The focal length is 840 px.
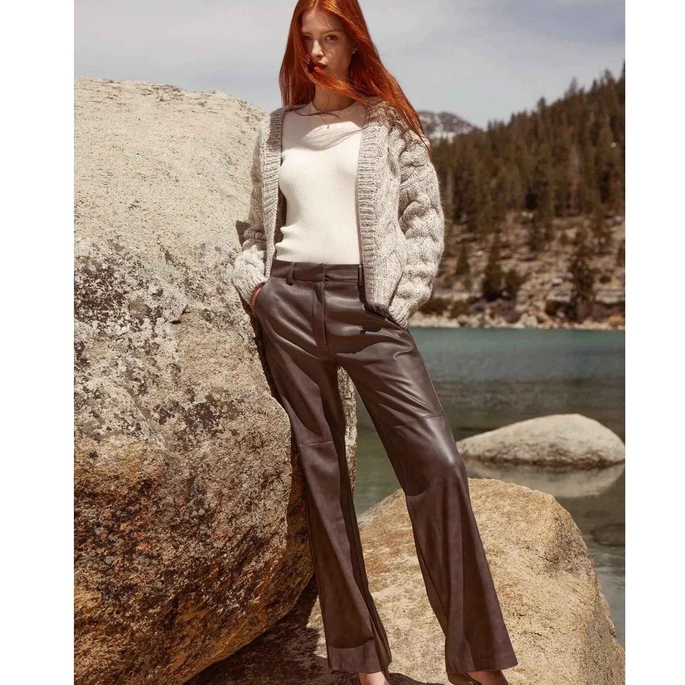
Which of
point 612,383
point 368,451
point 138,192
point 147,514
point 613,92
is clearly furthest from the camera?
point 613,92

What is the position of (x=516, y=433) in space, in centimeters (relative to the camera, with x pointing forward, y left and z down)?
(988, -204, 106)

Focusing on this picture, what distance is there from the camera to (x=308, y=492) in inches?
106

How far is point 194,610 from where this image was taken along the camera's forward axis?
2.56 m

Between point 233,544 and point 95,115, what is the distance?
5.79 ft

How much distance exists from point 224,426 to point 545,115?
218 ft

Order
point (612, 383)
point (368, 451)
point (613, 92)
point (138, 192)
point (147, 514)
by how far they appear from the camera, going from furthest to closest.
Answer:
point (613, 92)
point (612, 383)
point (368, 451)
point (138, 192)
point (147, 514)

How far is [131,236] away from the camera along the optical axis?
100 inches

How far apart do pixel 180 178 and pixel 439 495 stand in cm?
141

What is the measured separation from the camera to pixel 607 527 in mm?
8378

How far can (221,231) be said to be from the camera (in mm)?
2847

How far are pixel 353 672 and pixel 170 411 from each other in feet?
4.04

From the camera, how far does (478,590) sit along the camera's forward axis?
2474mm

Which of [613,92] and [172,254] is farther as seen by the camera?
[613,92]

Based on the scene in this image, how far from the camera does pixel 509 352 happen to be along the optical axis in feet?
91.4

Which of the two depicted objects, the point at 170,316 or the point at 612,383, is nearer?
the point at 170,316

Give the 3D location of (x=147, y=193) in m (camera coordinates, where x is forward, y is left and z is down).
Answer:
(2.76, 0.64, -0.49)

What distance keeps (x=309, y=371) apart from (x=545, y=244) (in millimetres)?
53615

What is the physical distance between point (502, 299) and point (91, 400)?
44786 millimetres

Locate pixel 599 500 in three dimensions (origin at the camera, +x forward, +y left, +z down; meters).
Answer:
(9.10, -2.78, 1.70)

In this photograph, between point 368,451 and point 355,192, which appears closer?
point 355,192

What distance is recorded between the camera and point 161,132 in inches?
126

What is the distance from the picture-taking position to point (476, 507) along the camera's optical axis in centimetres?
396
